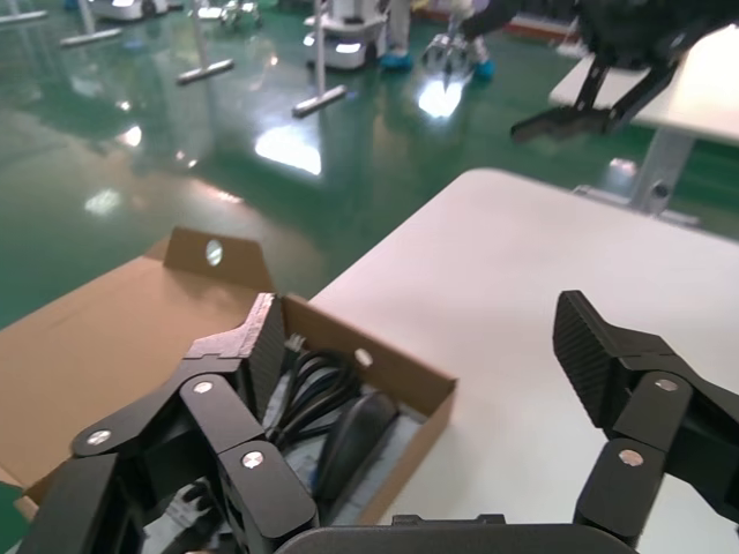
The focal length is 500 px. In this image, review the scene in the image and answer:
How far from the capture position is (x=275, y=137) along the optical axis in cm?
276.4

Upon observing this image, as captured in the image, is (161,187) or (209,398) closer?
(209,398)

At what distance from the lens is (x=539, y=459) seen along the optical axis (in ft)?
1.28

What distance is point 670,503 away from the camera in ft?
1.18

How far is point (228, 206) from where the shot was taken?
7.074 feet

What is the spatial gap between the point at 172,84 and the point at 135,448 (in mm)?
3819

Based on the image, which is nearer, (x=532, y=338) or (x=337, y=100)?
(x=532, y=338)

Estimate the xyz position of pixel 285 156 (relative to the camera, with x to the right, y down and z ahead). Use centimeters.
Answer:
(-42.4, -61.3, 256.9)

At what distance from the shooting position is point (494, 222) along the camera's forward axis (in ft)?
2.26

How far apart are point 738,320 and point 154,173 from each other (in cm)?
238.3

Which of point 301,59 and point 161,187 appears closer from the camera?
point 161,187

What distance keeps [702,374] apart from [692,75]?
1159 millimetres

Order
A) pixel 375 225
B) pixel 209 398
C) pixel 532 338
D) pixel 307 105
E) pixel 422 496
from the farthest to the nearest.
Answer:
pixel 307 105
pixel 375 225
pixel 532 338
pixel 422 496
pixel 209 398

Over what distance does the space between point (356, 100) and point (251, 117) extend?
71.8 centimetres

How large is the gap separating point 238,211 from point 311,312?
1.79 metres

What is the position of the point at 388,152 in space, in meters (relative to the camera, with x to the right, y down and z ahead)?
(0.100, -0.652, 2.644)

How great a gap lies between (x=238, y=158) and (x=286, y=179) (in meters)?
0.34

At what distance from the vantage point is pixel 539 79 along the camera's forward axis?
392.5cm

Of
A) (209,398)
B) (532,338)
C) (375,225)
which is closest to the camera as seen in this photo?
(209,398)

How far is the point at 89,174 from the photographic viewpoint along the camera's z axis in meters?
2.34

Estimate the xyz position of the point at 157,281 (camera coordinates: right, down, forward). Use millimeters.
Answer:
(-189, 4, 453)

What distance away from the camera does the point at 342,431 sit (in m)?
0.35

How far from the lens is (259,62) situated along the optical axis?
3926mm
